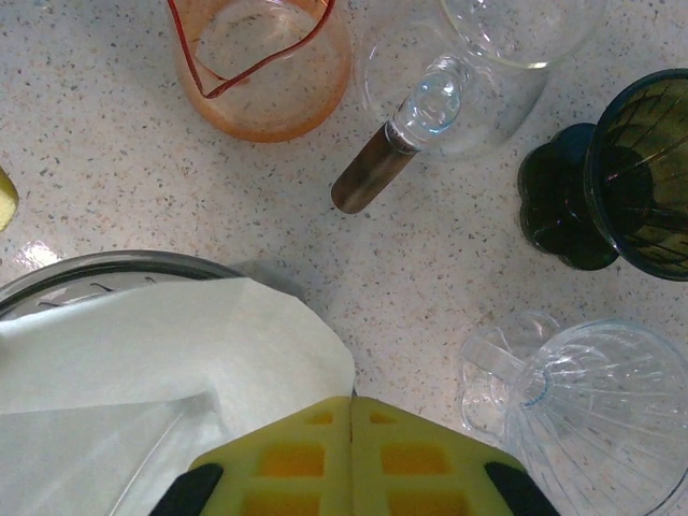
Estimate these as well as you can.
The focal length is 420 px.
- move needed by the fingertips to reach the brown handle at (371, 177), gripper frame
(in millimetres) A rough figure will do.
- Right 11 mm, up 18 mm and forward 136 mm.
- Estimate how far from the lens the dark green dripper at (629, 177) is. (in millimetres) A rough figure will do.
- 262 mm.
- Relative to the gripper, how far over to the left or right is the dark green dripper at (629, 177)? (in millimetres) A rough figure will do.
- Right 176 mm.
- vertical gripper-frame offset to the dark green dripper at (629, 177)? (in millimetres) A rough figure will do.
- Up 4 mm.
